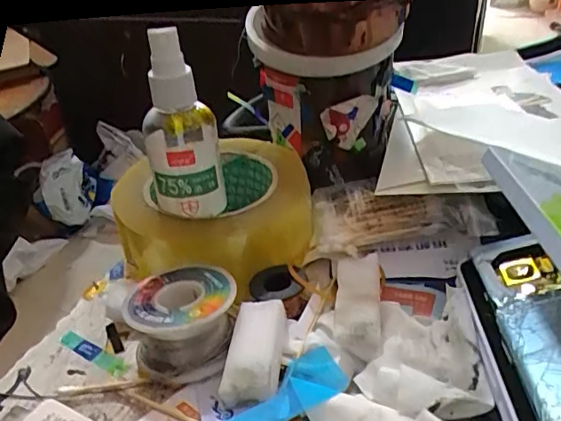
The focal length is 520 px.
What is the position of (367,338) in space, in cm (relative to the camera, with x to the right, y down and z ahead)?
(3.9, 5.7, 23.5)

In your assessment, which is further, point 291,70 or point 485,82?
point 485,82

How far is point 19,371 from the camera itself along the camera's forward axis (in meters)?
0.264

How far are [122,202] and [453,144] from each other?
20.8 centimetres

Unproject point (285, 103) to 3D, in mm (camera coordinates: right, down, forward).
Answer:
(3, -69, 337)

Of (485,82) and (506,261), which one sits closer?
(506,261)

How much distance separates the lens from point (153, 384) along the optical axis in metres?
0.247

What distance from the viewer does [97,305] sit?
0.300 metres

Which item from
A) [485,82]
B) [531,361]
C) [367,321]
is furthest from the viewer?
[485,82]

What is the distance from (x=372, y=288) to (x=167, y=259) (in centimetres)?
10.9

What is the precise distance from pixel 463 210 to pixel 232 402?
166 millimetres

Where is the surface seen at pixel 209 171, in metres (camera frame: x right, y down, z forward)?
(-0.038, -0.021, 0.285)

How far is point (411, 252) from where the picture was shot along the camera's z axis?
302 mm

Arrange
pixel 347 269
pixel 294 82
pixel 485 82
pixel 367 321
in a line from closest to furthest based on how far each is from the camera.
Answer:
pixel 367 321
pixel 347 269
pixel 294 82
pixel 485 82

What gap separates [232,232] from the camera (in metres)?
0.275

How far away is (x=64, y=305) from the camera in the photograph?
1641 mm

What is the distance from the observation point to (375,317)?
0.239 metres

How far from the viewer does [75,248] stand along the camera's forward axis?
1650mm

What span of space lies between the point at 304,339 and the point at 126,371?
0.089 meters

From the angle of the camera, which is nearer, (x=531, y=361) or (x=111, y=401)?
(x=531, y=361)

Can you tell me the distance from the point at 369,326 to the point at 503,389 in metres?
0.060

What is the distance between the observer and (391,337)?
0.237m

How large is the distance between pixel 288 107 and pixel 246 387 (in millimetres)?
182
